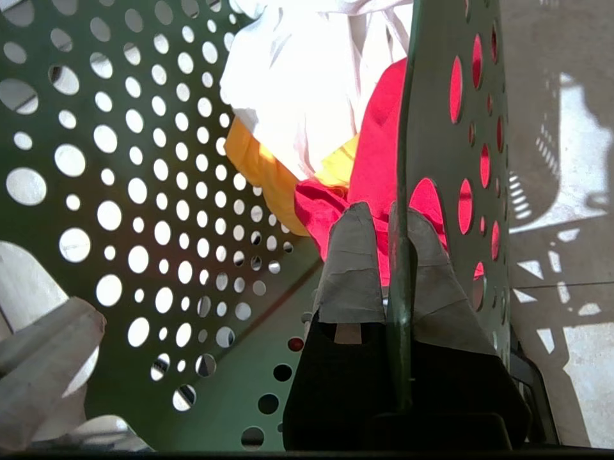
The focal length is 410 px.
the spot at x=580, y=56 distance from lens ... 53 centimeters
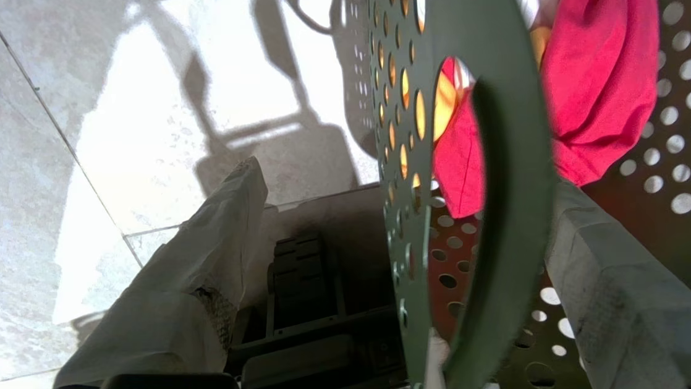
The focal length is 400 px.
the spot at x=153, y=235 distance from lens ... 53 centimeters
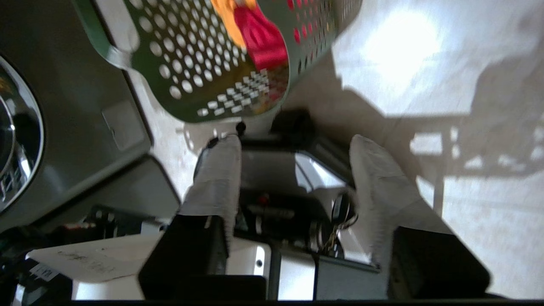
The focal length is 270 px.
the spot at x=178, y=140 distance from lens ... 107 centimeters
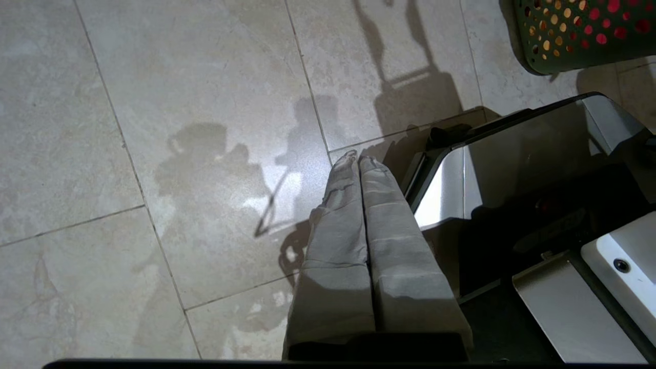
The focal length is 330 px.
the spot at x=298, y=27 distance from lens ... 63 centimeters
